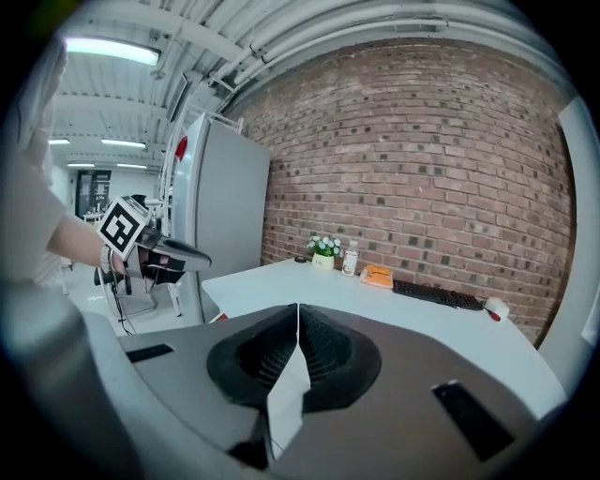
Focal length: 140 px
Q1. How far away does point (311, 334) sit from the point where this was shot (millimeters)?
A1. 89 millimeters

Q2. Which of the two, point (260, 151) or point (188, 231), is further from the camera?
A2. point (260, 151)

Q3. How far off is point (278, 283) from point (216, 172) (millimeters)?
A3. 667 millimeters

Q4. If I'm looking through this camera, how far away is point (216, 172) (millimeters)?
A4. 671 millimeters

